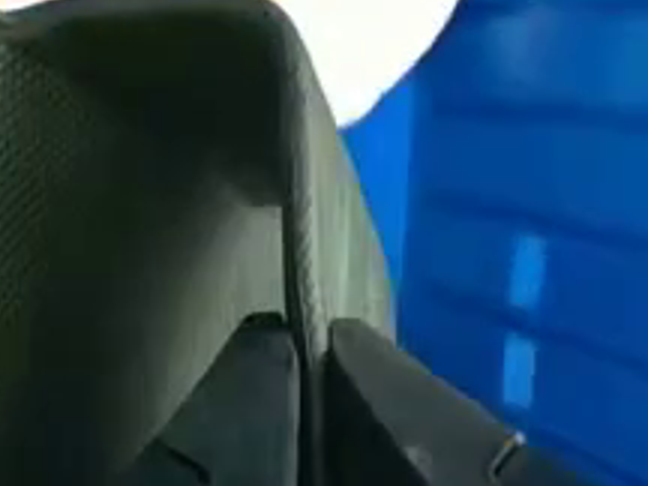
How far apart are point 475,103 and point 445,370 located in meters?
0.088

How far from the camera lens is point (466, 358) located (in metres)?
0.322

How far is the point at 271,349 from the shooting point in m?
0.096

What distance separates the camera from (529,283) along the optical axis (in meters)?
0.299

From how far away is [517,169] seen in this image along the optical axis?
0.986ft

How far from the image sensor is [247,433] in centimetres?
7.7

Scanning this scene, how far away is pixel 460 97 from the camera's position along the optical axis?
319 mm

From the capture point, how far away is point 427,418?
8.1 cm

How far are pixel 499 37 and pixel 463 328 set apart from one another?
0.305 ft

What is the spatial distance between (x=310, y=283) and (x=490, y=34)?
0.223 m

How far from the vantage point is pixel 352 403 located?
8.8 cm

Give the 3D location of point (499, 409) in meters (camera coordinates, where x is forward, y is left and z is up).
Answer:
(0.310, -0.053, -0.051)

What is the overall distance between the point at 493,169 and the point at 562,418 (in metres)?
0.077

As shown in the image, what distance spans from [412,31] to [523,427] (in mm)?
125

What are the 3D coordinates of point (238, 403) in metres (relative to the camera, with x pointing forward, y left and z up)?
(0.082, 0.007, -0.013)

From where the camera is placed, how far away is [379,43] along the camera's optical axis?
0.977ft

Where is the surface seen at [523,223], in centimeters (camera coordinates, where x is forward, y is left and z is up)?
(29.9, -5.9, 0.6)
